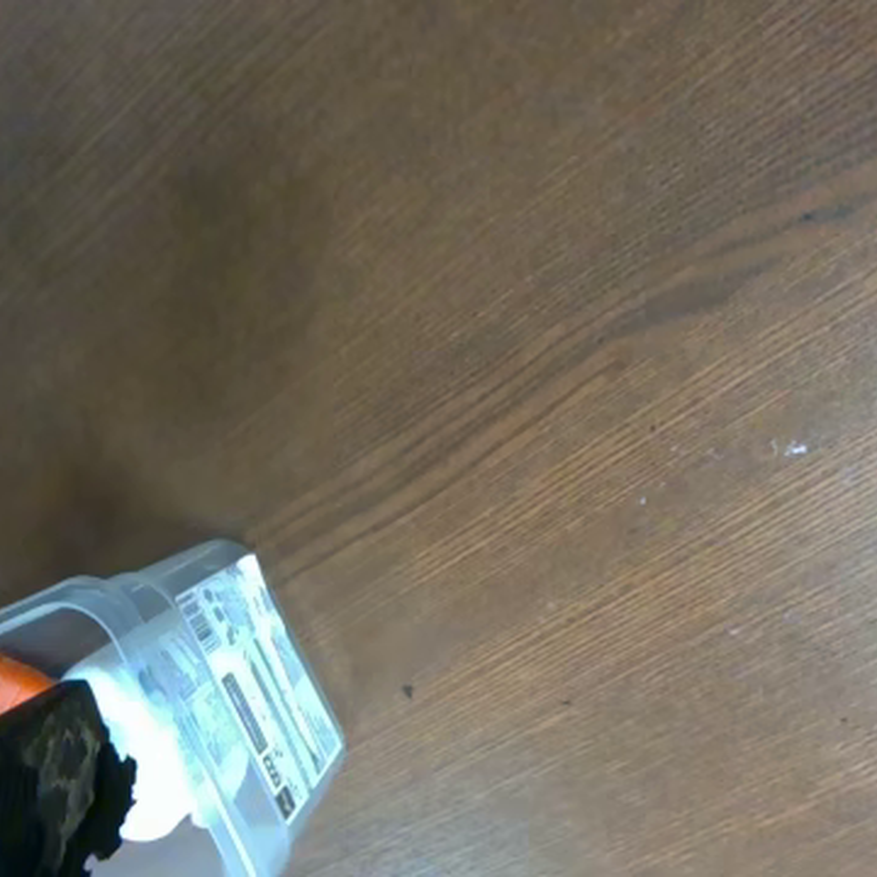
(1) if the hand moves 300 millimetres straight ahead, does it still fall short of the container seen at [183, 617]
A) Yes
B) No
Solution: B
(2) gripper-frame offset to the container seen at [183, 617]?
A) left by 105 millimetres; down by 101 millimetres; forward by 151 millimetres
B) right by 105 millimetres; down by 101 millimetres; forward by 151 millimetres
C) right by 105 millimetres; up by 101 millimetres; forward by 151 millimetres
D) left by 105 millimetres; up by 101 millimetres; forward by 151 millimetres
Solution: A
